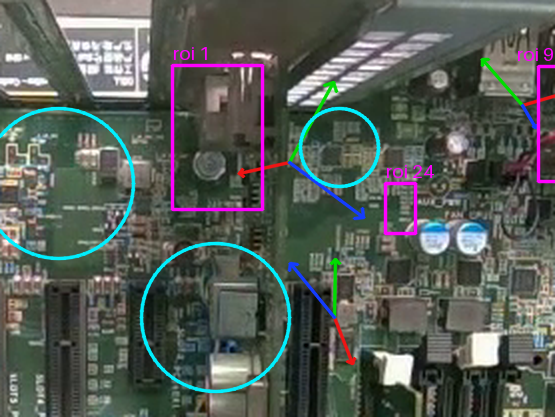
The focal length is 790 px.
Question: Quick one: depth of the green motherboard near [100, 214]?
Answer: The green motherboard near [100, 214] has a depth from the camera of 195mm.

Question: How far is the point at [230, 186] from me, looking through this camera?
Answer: The distance between the lens and the point at [230, 186] is 201mm.

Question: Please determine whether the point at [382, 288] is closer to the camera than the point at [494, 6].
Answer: nope

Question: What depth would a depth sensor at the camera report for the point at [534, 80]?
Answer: The point at [534, 80] is at a depth of 197mm.

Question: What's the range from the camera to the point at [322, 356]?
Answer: The estimated depth of the point at [322, 356] from the camera is 199mm.

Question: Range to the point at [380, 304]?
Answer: In this image, the depth of the point at [380, 304] is roughly 207mm.

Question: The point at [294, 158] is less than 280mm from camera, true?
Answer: yep

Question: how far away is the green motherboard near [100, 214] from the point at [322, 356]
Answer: As the crow flies, the point at [322, 356] to the green motherboard near [100, 214] is 66mm.

